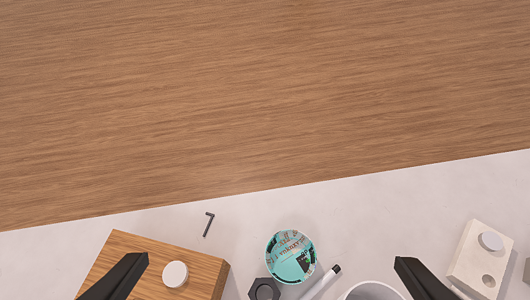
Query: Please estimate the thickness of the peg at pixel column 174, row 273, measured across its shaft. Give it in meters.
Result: 0.030 m
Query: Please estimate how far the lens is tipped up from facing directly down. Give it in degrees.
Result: 32°
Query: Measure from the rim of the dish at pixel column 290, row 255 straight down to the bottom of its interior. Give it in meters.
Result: 0.025 m
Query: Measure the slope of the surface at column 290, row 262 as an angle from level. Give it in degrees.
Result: 0°
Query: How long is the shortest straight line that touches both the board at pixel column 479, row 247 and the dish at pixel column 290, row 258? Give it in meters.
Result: 0.179 m
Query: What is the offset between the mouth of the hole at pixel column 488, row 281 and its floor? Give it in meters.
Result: 0.010 m
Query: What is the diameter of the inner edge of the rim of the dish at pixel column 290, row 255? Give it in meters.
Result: 0.069 m
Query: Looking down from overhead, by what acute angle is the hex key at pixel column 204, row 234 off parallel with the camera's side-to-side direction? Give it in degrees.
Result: 72°
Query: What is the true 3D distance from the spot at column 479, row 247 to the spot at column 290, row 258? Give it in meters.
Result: 0.263 m
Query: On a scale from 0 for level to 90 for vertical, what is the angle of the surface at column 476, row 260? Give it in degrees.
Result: 0°
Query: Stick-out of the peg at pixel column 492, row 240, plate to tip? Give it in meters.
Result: 0.009 m
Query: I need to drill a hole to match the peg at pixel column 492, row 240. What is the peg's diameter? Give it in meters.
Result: 0.026 m
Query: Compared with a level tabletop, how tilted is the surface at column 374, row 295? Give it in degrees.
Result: 86°
